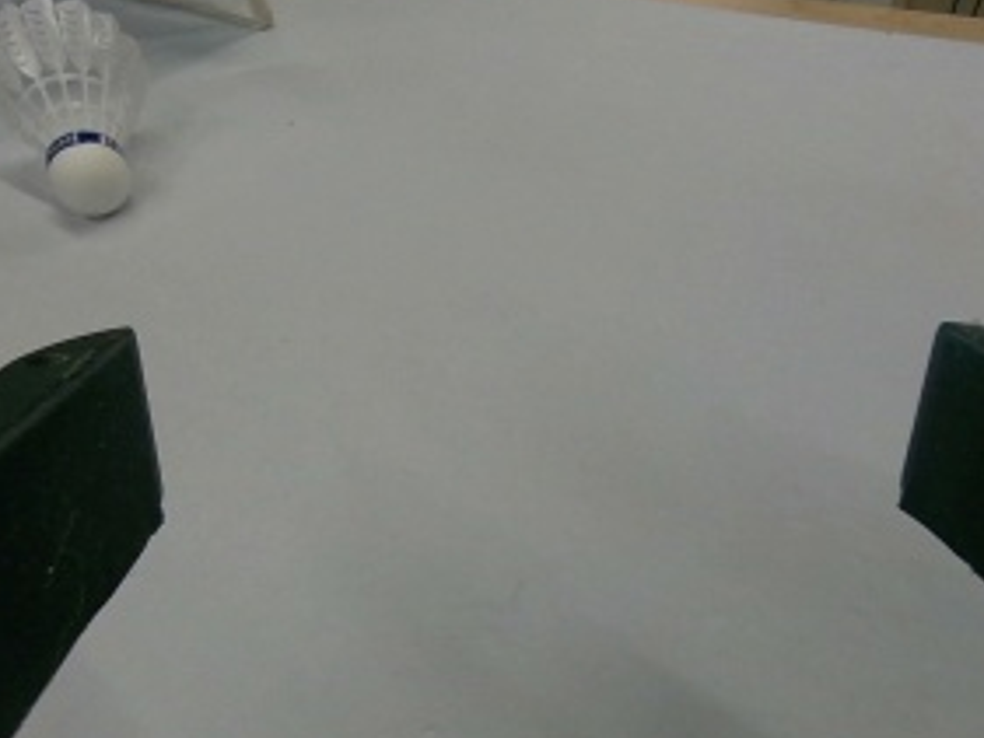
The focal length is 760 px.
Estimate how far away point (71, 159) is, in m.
0.259
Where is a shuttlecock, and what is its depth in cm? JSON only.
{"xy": [68, 85], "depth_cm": 27.5}
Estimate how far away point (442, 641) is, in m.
0.141
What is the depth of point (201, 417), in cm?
19.2
